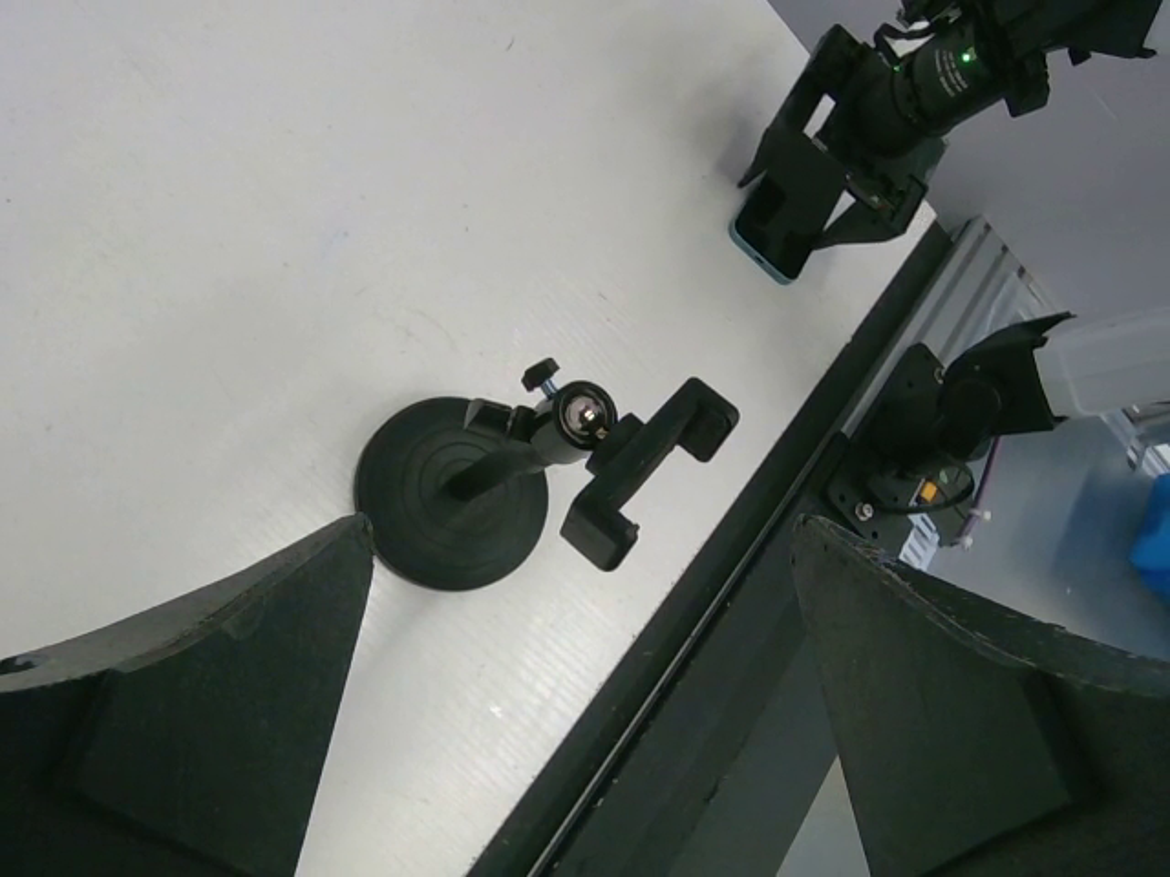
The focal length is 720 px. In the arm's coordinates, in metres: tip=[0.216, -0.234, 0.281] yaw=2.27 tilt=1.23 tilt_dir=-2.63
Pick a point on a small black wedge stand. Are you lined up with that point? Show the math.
Small black wedge stand: pixel (448, 485)
Spot straight below the gripper: (355, 615)
Gap right in the picture: about 0.041 m
Gap up in the picture: about 0.072 m
Picture right, in the arm's axes = (cos(yaw), sin(yaw)) = (cos(2.27), sin(2.27)) = (-0.644, 0.765)
Picture up, in the arm's axes = (-sin(yaw), cos(yaw)) = (-0.765, -0.644)
Move = gap right * picture right + gap up * picture up = 0.041 * (-0.644, 0.765) + 0.072 * (-0.765, -0.644) = (-0.081, -0.015) m
Goal = tip + move = (0.216, -0.234) + (-0.081, -0.015) = (0.135, -0.249) m
Length of the move = sqrt((-0.081)^2 + (-0.015)^2) = 0.082 m
Lined up (within 0.02 m)? 0.082 >= 0.02, so no
